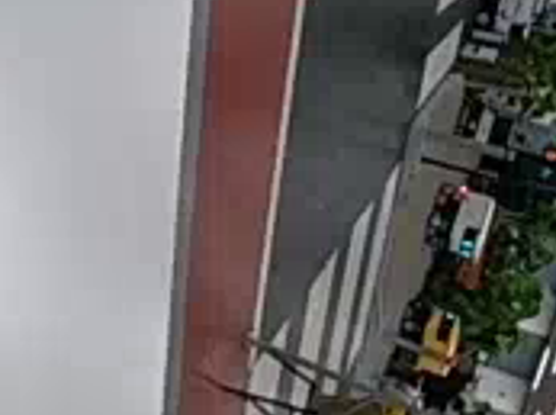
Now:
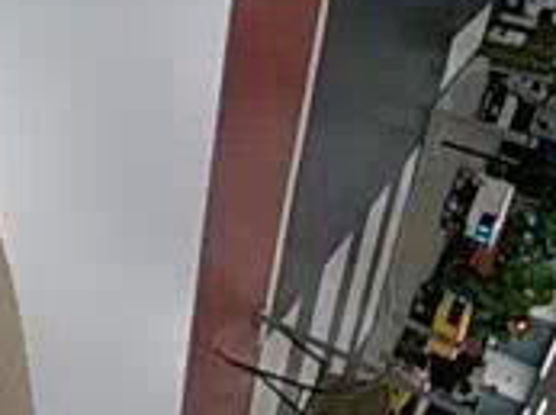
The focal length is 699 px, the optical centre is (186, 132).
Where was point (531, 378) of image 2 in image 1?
[523, 391]
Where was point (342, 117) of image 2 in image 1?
[321, 137]
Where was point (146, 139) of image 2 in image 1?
[113, 150]
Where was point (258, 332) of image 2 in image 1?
[247, 357]
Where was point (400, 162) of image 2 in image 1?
[381, 180]
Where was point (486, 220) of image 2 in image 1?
[470, 234]
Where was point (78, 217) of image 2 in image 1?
[49, 226]
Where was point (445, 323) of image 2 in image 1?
[434, 340]
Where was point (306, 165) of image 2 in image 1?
[288, 186]
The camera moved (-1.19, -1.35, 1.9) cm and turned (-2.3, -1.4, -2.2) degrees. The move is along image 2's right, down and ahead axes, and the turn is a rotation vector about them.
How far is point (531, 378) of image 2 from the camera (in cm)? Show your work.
In image 1: (523, 391)
Lens distortion: small
Corrected for the turn = (523, 391) rotated by (2.3, 1.4, 2.2) degrees = (530, 375)
Parallax in y = 375 - 378 = -3 px, too small to triangulate
Depth ≈ 1002.0 cm
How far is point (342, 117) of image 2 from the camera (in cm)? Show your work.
In image 1: (321, 137)
Lens distortion: small
Corrected for the turn = (321, 137) rotated by (2.3, 1.4, 2.2) degrees = (339, 114)
Parallax in x = 339 - 342 = -3 px, too small to triangulate
Depth ≈ 399.0 cm
